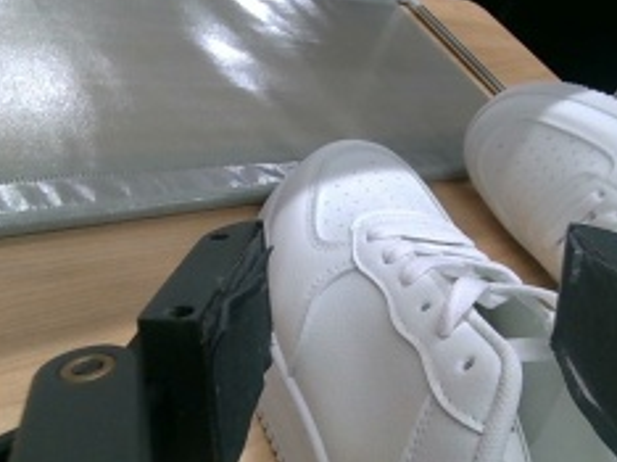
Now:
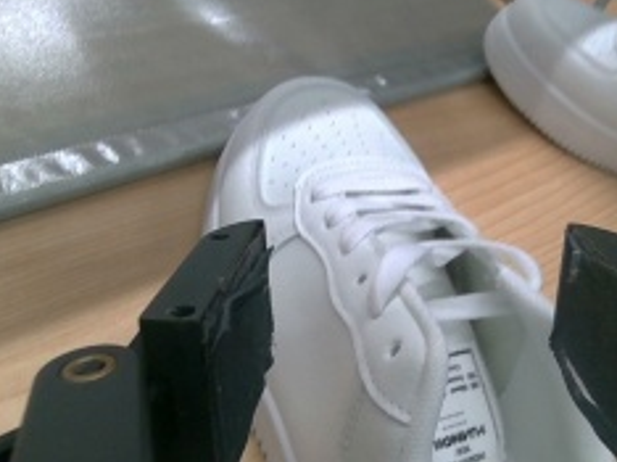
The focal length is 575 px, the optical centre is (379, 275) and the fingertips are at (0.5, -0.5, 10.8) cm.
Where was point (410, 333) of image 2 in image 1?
[483, 351]
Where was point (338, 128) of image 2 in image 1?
[386, 185]
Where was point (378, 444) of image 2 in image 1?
[447, 454]
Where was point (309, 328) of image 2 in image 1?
[367, 352]
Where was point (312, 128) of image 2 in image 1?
[362, 182]
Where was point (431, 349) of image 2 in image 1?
[506, 365]
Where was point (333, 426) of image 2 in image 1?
[390, 442]
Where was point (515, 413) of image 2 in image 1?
out of view
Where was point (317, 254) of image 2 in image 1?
[376, 285]
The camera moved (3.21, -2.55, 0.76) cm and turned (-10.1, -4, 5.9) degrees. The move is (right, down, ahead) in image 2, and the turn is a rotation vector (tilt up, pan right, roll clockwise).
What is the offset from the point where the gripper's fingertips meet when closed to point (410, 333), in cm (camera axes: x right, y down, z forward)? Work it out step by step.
Same point in image 1: (483, 351)
Lens distortion: small
Corrected for the turn = (483, 351) rotated by (10.1, 4, -5.9) degrees = (526, 236)
Disparity in x = 526 - 410 = 116 px
Pixels from centre = 526 - 379 = 147 px
Depth = (focal length * move right - pixels from centre * move ahead) / disparity = (575 * 3.21 - 147 * 0.76) / 116 = (1845.75 - 111.72) / 116 = 1734.03 / 116 = 14.9 cm
Right of the camera = (x - centre x) * depth / focal length = (410 - 379) * 14.9 / 575 = 0.8 cm
Down from the camera = (y - centre y) * depth / focal length = (333 - 275) * 14.9 / 575 = 1.5 cm
From the fingertips = (right, down, depth) - fingertips = (0.8, 1.5, 14.9) - (0.5, -0.5, 10.8) = (0.3, 2.0, 4.1) cm
If I closed now, would that point be between the fingertips? no
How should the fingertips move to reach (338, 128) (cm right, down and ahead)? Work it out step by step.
Same point in image 1: (386, 185)
Lens distortion: small
Corrected for the turn = (386, 185) rotated by (10.1, 4, -5.9) degrees = (412, 74)
Disparity in x = 412 - 338 = 74 px
Pixels from centre = 412 - 379 = 33 px
Depth = (focal length * move right - pixels from centre * move ahead) / disparity = (575 * 3.21 - 33 * 0.76) / 74 = (1845.75 - 25.08) / 74 = 1820.67 / 74 = 24.6 cm
Right of the camera = (x - centre x) * depth / focal length = (338 - 379) * 24.6 / 575 = -1.8 cm
Down from the camera = (y - centre y) * depth / focal length = (128 - 275) * 24.6 / 575 = -6.3 cm
From the fingertips = (right, down, depth) - fingertips = (-1.8, -6.3, 24.6) - (0.5, -0.5, 10.8) = (-2.3, -5.8, 13.8) cm
If I closed now, would that point be between the fingertips? no
